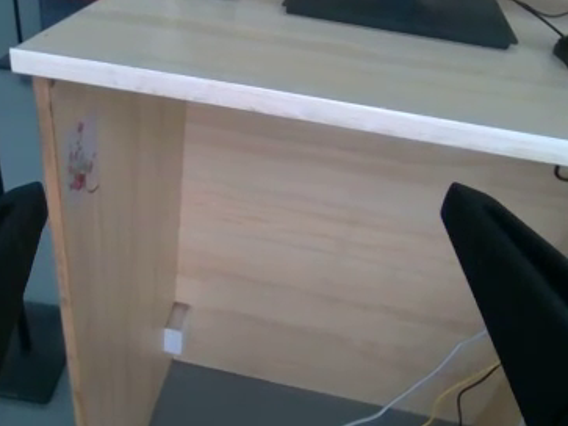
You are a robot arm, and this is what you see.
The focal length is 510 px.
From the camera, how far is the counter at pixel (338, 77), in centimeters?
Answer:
39.9cm.
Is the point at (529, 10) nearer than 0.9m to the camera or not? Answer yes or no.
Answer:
Yes.
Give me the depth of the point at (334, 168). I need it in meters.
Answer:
0.894m.
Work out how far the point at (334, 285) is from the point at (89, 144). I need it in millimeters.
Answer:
647mm.
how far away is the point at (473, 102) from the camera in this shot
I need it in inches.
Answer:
15.6in.
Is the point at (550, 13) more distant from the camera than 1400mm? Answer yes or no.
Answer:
No.
